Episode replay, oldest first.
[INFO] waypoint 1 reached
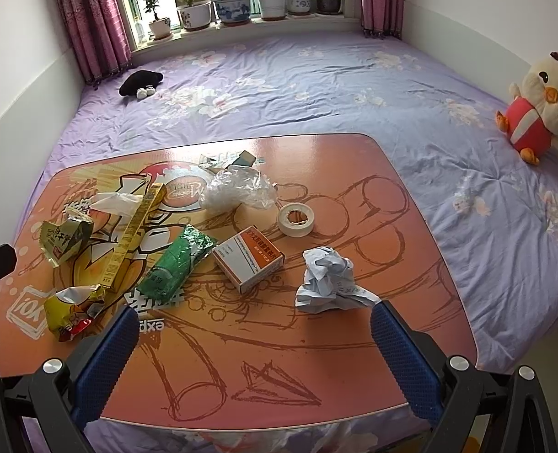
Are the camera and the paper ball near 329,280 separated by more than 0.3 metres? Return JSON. {"answer": false}
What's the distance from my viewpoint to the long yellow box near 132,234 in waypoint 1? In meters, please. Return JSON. {"answer_m": 0.278}
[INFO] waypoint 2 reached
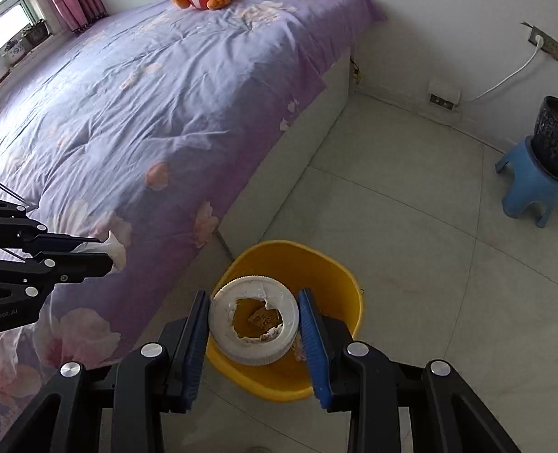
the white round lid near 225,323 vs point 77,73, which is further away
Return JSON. {"answer": "point 77,73"}
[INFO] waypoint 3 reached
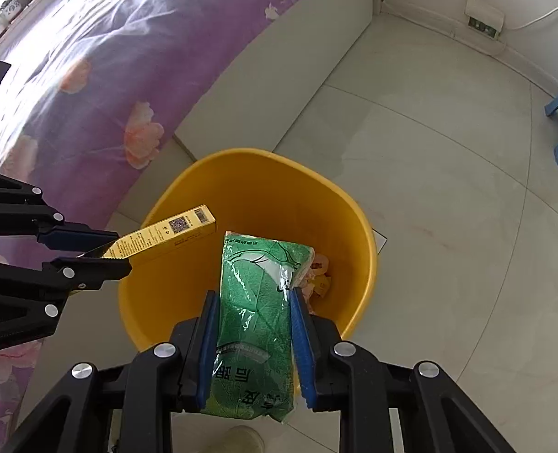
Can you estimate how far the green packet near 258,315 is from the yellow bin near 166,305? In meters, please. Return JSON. {"answer_m": 0.217}
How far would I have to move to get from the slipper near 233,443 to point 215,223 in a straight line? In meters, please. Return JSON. {"answer_m": 0.516}
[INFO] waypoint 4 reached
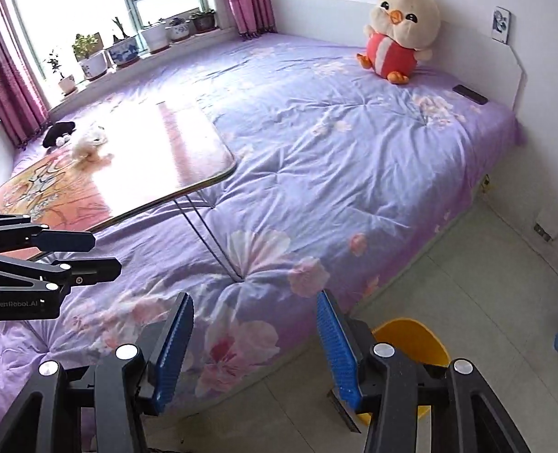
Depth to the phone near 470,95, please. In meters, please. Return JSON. {"answer_m": 0.872}
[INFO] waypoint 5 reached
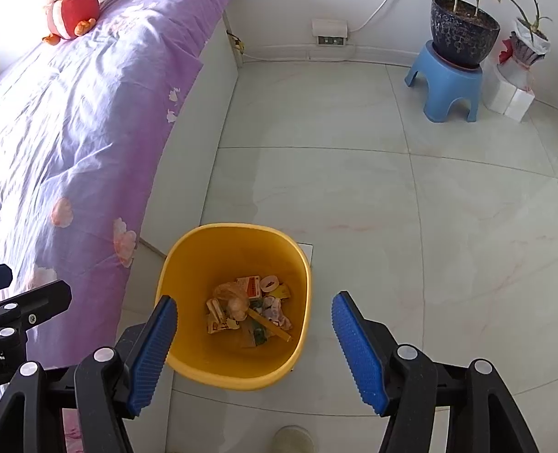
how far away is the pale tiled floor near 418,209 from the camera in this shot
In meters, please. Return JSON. {"answer_m": 0.768}
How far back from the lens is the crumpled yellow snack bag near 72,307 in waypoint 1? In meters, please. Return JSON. {"answer_m": 0.204}
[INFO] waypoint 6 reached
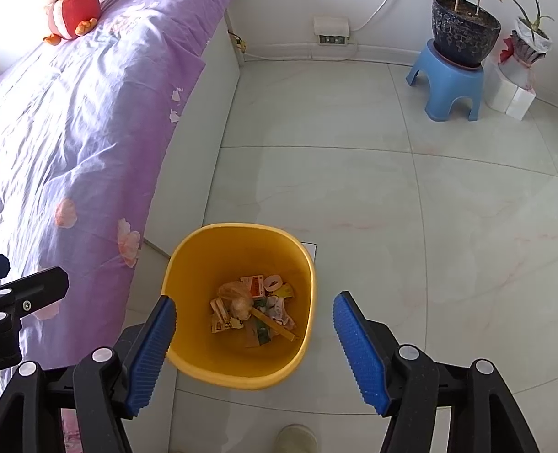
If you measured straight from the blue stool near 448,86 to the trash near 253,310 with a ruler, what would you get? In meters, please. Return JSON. {"answer_m": 0.940}
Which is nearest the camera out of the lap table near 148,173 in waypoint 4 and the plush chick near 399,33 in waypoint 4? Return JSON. {"answer": "lap table"}
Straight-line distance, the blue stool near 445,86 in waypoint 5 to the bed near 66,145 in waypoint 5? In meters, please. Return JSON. {"answer_m": 1.086}
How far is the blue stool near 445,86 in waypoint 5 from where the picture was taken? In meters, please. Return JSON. {"answer_m": 0.763}
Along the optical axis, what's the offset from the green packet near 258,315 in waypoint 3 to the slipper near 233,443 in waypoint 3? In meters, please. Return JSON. {"answer_m": 0.334}
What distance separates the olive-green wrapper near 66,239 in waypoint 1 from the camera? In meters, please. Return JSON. {"answer_m": 0.247}
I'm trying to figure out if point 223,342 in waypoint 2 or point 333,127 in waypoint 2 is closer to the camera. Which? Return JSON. {"answer": "point 223,342 in waypoint 2"}
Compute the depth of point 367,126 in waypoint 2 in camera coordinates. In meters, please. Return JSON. {"answer_m": 1.061}
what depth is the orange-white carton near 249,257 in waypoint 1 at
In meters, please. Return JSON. {"answer_m": 0.256}
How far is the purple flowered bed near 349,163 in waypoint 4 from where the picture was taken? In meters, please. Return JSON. {"answer_m": 0.687}
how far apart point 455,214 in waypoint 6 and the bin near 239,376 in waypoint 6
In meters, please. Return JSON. {"answer_m": 0.764}
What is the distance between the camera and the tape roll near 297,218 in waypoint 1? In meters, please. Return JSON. {"answer_m": 0.306}
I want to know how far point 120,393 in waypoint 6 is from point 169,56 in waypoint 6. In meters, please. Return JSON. {"answer_m": 0.614}
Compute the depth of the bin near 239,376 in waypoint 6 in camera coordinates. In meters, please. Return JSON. {"answer_m": 0.319}
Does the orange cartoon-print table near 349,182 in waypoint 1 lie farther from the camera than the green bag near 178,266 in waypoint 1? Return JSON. {"answer": true}
